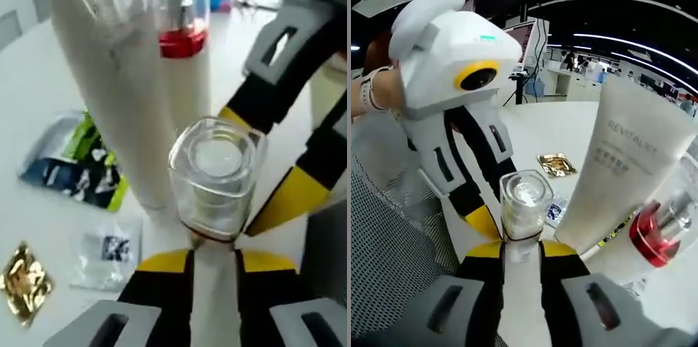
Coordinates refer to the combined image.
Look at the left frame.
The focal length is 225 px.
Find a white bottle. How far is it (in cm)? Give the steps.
Position in the image: (215, 171)
Edges: (168, 163), (254, 188)
Apparent size = √((254 - 168)² + (188 - 163)²) = 90 px
True size ≈ 3.1 cm
Distance = focal length × true size / apparent size = 225 × 3.1 / 90 = 7.8 cm
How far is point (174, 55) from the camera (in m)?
0.109
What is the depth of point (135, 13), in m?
0.070
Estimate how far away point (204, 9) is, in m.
0.111
